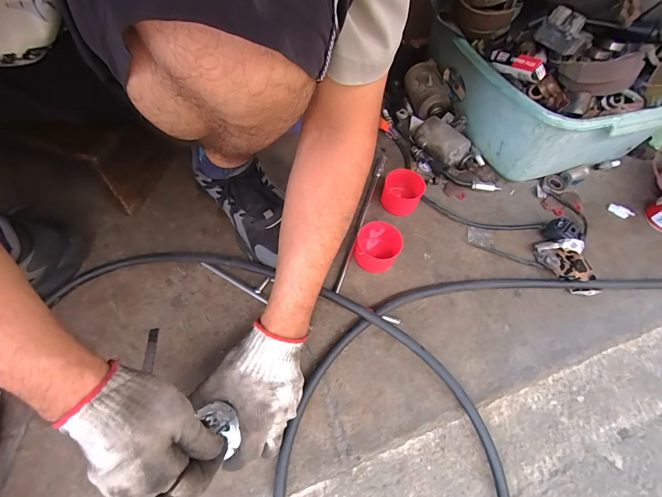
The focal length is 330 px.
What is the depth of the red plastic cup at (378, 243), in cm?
50.7
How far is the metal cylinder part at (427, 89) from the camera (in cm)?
67.5
